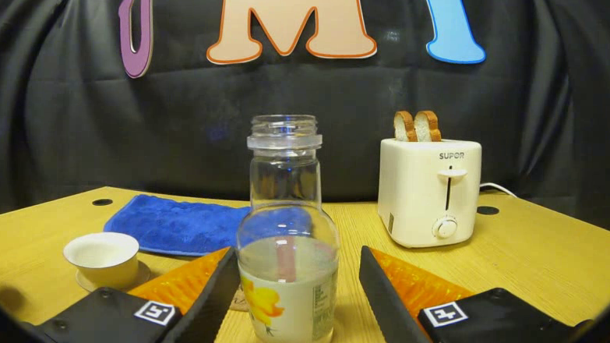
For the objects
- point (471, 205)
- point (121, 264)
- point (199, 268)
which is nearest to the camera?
point (199, 268)

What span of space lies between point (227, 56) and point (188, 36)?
141 mm

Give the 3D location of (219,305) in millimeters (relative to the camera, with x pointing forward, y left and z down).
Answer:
(103, 43, 78)

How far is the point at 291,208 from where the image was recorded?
0.122 m

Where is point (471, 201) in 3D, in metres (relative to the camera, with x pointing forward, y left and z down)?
(0.284, -0.229, 0.055)

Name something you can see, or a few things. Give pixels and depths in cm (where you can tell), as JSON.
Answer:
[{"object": "water bottle", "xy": [287, 246]}, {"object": "toaster", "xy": [429, 192], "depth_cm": 29.3}]

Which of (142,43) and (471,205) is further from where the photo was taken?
(142,43)

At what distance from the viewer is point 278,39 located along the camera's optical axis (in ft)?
1.485

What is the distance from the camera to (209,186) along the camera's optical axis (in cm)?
58.3

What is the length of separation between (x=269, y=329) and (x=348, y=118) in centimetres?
46.1

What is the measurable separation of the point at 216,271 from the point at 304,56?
48.7 centimetres

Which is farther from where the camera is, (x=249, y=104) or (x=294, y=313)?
(x=249, y=104)

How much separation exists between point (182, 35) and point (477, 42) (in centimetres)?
73.9

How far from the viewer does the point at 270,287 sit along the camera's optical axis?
11.9 cm

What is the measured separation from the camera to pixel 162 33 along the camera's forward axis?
44.9 centimetres

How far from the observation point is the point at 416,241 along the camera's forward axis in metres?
0.315

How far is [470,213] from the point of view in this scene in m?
0.288

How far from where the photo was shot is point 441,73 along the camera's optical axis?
0.448 m
